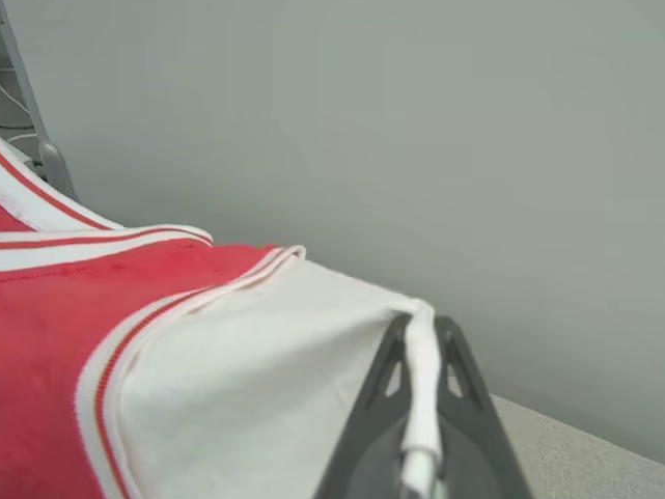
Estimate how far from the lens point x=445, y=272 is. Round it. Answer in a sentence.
Seen from the camera, point x=445, y=272 lies at a depth of 0.58 metres.
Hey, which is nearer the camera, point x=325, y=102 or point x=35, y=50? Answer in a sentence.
Checking point x=325, y=102 against point x=35, y=50, the one with less depth is point x=325, y=102.
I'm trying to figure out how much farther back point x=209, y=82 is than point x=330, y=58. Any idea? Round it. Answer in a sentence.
The depth offset of point x=209, y=82 relative to point x=330, y=58 is 0.11 metres.
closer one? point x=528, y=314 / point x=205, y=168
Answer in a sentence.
In the depth comparison of point x=528, y=314 and point x=205, y=168, the closer one is point x=528, y=314.
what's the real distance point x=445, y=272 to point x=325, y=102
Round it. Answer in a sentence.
Taking depth into account, point x=445, y=272 and point x=325, y=102 are 0.23 metres apart.
